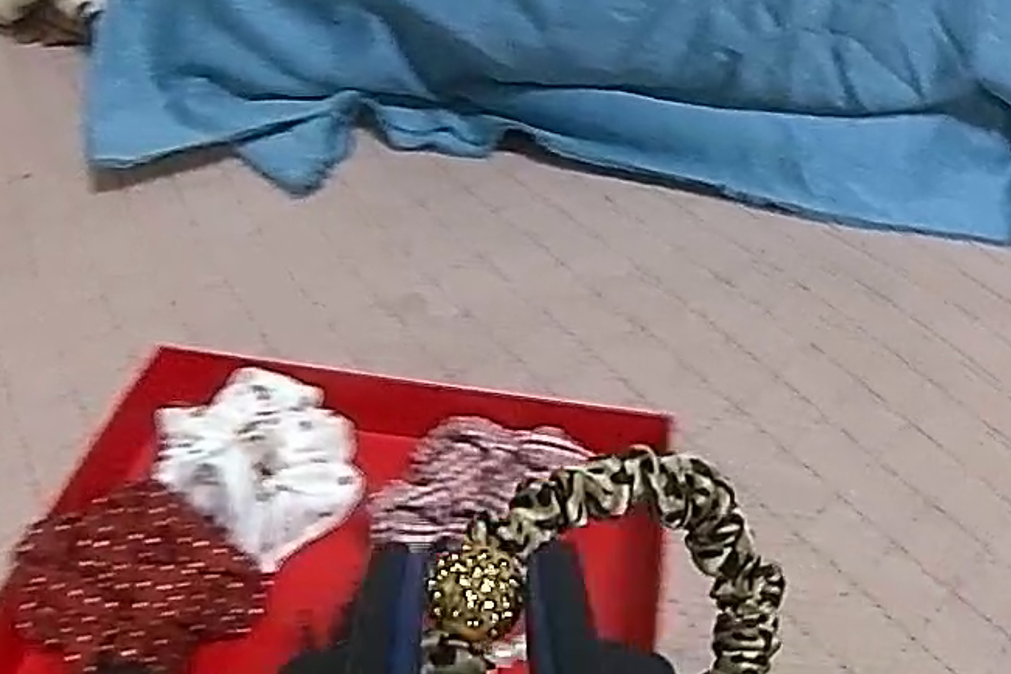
Operator: Is the measured width of the white scrunchie near (263, 475) below 40 mm? True or false?
Robot: false
Operator: To bring the white scrunchie near (263, 475) to the leopard-print scrunchie near (698, 530), is the motion to the right or to the left in the image?
Robot: right
Operator: Tell me whether the white scrunchie near (263, 475) has to head closer to the camera or farther from the camera to reach the leopard-print scrunchie near (698, 530).
Robot: closer
